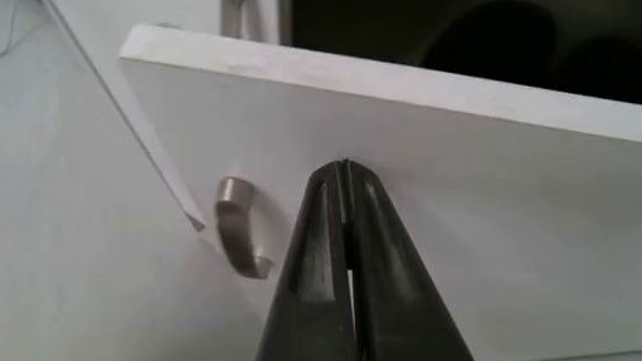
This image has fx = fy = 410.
How far is the spot at (132, 156) from me, looking through this camera?
Answer: 91.8 cm.
What depth would a depth sensor at the camera report for the spot at (210, 268)?
Answer: 81.1 cm.
Give me the range from the camera to the spot at (111, 125).
Answer: 95.8 cm.
